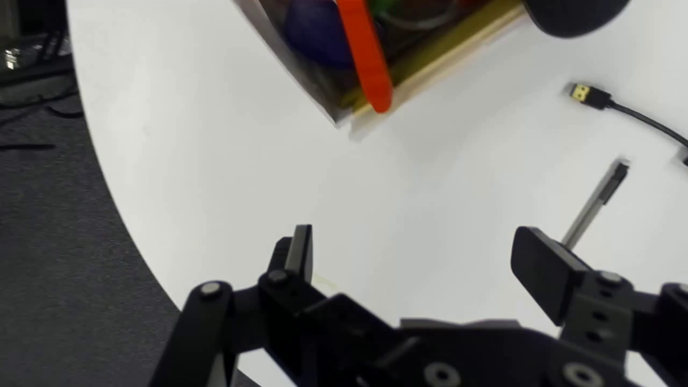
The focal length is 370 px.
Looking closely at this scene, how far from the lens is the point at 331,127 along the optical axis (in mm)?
356

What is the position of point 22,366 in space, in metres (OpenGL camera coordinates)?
(-1.705, -0.939, -1.988)

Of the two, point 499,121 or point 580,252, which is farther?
point 580,252

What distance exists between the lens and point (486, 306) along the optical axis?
45.4cm

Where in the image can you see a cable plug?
[594, 98]

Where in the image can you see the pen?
(588, 216)

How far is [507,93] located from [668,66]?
125 millimetres

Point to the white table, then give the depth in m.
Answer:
(420, 177), 0.374 m

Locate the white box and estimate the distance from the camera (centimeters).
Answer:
(268, 31), 23.8 centimeters

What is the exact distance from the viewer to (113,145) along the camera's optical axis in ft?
1.278

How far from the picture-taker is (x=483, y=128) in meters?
0.343

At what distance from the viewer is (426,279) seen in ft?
1.446

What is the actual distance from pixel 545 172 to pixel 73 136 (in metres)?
1.404

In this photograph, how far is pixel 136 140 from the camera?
38.3cm

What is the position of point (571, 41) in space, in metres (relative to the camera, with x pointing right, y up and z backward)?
(0.190, 0.124, -0.300)

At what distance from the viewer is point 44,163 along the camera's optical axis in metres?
1.302

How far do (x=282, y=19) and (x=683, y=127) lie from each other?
357mm

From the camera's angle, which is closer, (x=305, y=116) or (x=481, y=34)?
(x=481, y=34)

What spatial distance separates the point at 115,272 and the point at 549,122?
5.592 ft

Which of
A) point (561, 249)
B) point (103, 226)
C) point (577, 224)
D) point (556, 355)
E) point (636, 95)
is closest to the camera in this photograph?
point (556, 355)

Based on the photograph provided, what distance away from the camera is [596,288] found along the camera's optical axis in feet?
0.353
